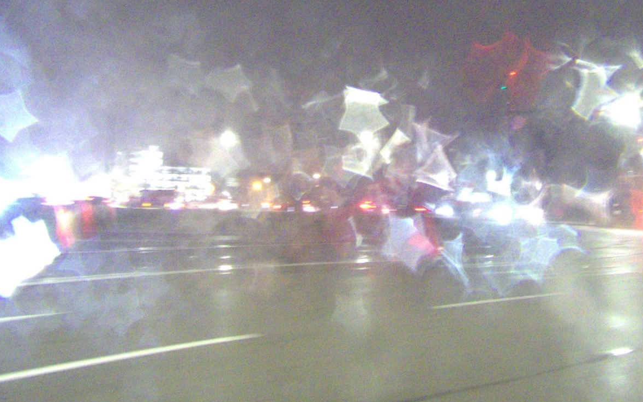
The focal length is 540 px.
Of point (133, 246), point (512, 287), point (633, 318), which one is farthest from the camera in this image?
point (133, 246)

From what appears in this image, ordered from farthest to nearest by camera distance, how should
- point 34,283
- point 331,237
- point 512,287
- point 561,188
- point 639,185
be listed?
1. point 561,188
2. point 639,185
3. point 331,237
4. point 512,287
5. point 34,283

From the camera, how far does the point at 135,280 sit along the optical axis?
8178 millimetres

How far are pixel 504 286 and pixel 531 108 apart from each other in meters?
20.0

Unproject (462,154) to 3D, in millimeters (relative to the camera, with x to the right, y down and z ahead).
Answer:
(7214, -2317, 27799)

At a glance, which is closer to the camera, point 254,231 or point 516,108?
point 254,231

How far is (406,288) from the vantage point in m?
8.34

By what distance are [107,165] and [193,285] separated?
4634 centimetres

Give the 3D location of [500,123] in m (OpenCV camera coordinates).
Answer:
(8.93, -3.73, 27.12)

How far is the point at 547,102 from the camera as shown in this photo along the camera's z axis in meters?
26.3

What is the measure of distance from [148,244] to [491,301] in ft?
27.1

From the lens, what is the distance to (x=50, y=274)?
8.36 m

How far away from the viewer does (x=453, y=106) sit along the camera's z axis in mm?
27644

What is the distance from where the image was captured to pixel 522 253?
46.8 ft

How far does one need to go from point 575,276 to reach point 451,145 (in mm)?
17931

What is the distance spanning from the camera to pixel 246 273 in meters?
9.18

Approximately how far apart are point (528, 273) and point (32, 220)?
46.8 ft

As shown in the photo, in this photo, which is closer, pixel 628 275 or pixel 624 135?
pixel 628 275

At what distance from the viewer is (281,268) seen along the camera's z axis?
9.80 metres

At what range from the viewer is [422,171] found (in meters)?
28.2

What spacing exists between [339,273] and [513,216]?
74347 mm

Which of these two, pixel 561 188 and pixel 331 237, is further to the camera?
pixel 561 188

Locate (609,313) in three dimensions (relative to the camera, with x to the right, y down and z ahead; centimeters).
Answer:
(377, 141, 718)
